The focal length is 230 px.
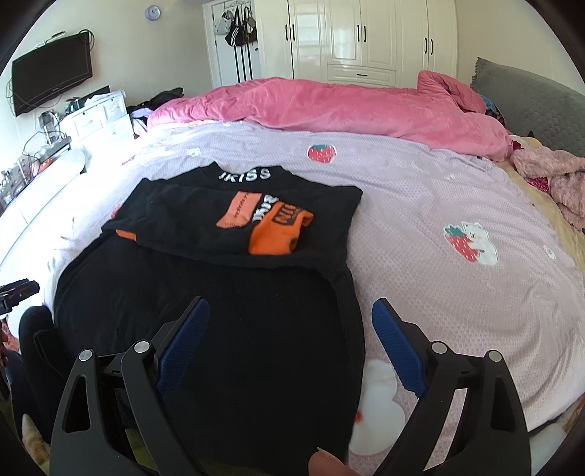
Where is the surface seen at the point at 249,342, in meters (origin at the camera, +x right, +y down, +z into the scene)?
(-0.034, 0.084, 0.168)

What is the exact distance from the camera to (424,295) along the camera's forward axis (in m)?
0.19

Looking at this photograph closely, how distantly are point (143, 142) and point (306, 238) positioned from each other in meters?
0.83

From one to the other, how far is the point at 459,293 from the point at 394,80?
276.1 centimetres

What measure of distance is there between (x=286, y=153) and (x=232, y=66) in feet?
11.02

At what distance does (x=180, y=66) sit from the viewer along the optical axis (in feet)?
6.50

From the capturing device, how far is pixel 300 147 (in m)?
0.46

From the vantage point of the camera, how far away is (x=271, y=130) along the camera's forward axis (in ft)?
1.86

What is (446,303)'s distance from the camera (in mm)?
180

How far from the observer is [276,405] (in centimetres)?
13.0

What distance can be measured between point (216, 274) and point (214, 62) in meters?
3.77

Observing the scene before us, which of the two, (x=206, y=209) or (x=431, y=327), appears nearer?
(x=431, y=327)

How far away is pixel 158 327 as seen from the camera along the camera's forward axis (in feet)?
0.58

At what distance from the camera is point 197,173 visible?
38.2cm

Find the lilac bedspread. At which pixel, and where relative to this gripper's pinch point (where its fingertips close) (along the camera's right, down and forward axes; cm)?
(439, 190), offset (25.7, -12.2, 19.1)

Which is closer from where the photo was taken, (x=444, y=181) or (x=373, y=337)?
(x=373, y=337)

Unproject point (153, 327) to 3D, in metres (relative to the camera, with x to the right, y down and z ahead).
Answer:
(-0.132, 0.084, 0.176)
